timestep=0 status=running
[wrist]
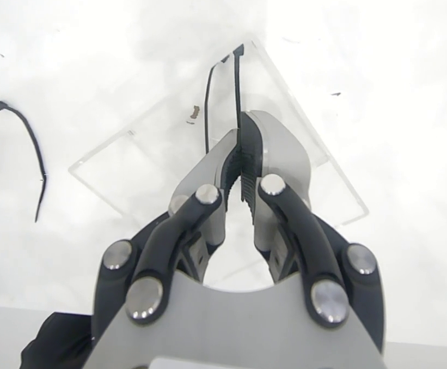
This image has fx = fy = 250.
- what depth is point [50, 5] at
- around 10.1 cm
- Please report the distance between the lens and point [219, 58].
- around 10.9 cm
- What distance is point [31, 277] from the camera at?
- around 23.0 cm
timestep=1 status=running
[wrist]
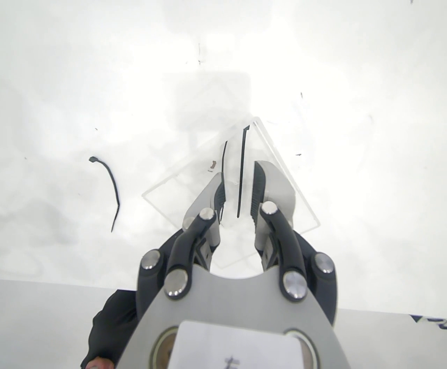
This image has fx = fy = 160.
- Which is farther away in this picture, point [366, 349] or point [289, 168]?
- point [366, 349]
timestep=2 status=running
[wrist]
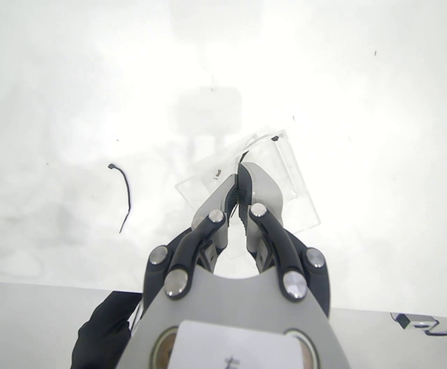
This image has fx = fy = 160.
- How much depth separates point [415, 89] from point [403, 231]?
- around 6.1 cm
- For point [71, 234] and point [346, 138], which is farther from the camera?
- point [71, 234]
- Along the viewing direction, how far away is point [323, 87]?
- around 13.4 cm
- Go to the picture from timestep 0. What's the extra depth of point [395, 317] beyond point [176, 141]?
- around 9.2 cm
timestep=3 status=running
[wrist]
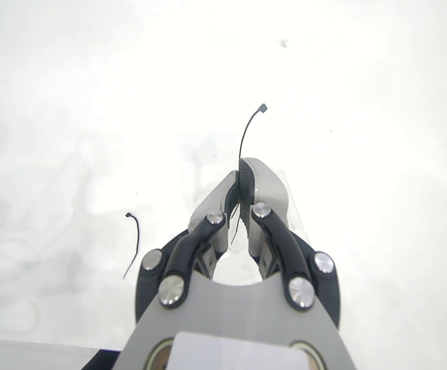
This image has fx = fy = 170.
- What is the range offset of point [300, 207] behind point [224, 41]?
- around 3.7 cm
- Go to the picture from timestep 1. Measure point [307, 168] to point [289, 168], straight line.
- around 1.6 cm
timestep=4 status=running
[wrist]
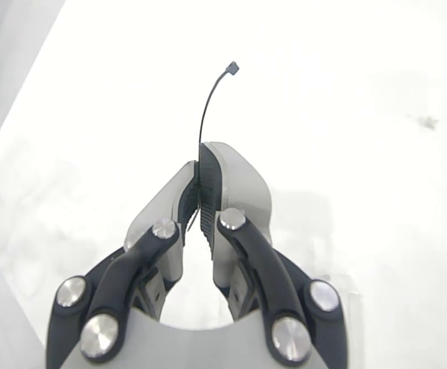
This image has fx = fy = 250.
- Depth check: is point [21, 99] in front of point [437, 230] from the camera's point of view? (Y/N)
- N
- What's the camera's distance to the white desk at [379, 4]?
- around 21.2 cm
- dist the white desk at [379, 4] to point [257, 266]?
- around 25.5 cm
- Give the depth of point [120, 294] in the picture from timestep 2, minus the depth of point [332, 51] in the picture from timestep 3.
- 49.0 cm
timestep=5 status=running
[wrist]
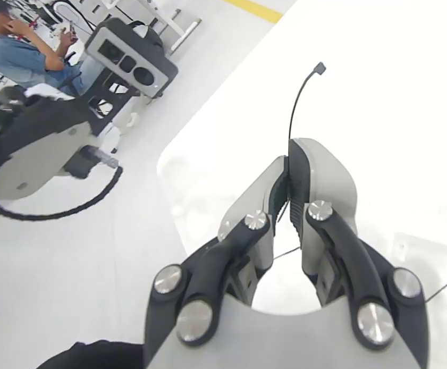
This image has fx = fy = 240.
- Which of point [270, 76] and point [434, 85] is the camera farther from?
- point [270, 76]
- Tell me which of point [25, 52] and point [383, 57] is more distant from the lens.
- point [25, 52]
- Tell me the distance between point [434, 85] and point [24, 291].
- around 297.5 cm
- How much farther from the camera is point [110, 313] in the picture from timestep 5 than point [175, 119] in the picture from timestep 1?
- 152.5 cm
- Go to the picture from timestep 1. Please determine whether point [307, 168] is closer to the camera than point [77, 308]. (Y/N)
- Y
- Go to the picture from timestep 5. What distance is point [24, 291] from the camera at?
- around 246.9 cm
